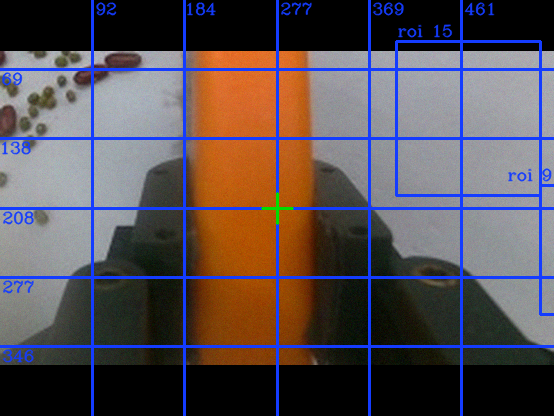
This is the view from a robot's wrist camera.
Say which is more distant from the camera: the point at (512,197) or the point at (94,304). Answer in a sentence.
Depth comparison of the point at (512,197) and the point at (94,304): the farther is the point at (512,197).

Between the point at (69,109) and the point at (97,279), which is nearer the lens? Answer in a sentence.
In the comparison between the point at (97,279) and the point at (69,109), the closer to the camera is the point at (97,279).

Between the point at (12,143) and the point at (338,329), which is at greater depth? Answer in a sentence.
Comparing how far the point at (12,143) and the point at (338,329) are from the camera, the farther is the point at (12,143).

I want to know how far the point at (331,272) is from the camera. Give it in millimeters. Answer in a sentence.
Looking through the camera, the point at (331,272) is about 80 millimeters away.

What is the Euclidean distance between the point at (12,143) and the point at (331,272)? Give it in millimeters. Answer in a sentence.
The segment joining the point at (12,143) and the point at (331,272) has a length of 161 millimeters.

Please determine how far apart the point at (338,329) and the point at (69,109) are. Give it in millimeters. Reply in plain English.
Straight-line distance, the point at (338,329) to the point at (69,109): 162 millimeters.

